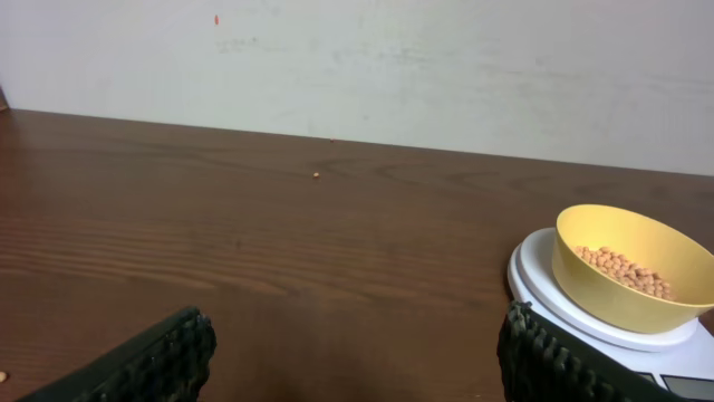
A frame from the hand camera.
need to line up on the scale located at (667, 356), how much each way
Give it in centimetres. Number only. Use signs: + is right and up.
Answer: [+23.2, -15.2]
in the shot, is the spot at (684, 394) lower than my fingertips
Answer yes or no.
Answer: Yes
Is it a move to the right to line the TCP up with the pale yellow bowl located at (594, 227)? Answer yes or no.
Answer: Yes
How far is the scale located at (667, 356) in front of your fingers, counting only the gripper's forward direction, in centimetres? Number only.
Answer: 12.1
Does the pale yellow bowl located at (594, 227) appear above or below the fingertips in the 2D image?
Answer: Above
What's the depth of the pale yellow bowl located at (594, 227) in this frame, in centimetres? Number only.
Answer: 33.5
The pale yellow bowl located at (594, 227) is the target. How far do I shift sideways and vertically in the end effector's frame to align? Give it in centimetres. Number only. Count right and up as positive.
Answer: [+21.8, -9.6]
